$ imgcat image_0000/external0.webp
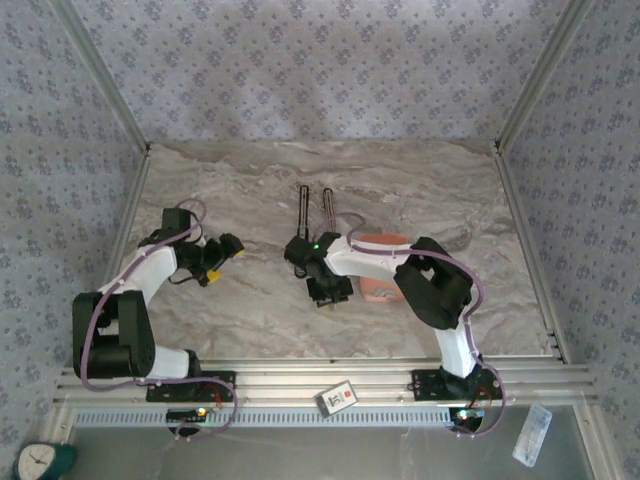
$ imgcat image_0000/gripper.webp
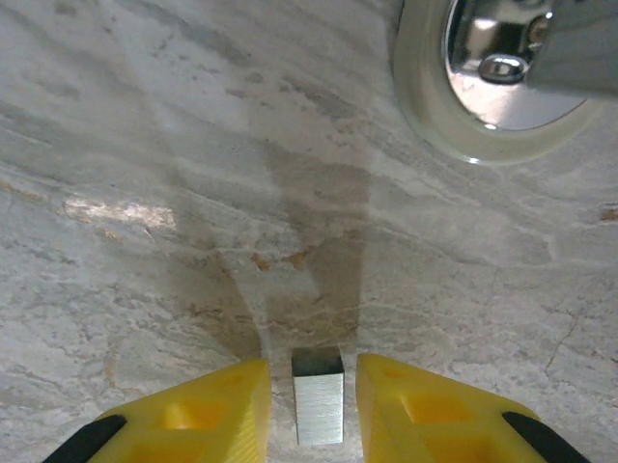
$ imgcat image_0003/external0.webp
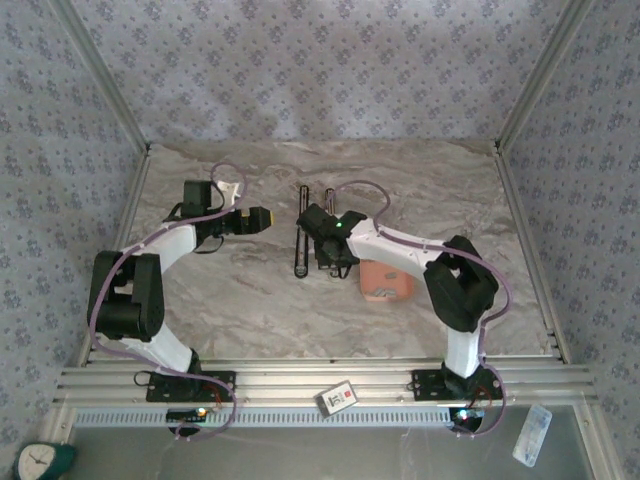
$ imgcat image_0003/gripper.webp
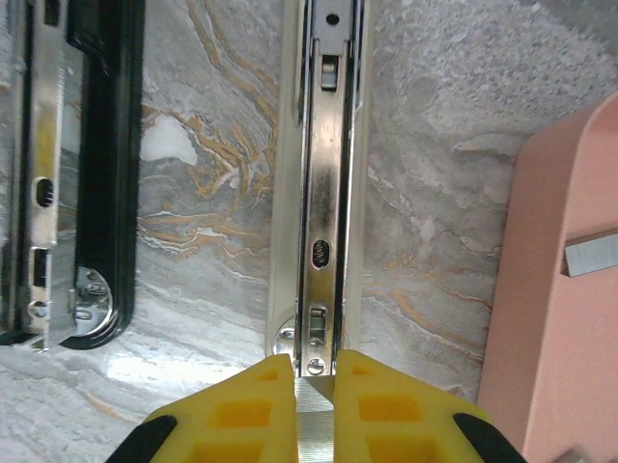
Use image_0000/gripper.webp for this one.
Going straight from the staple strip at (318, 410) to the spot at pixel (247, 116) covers 7.4 cm.
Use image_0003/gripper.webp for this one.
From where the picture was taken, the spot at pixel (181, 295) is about 15.0 cm away.
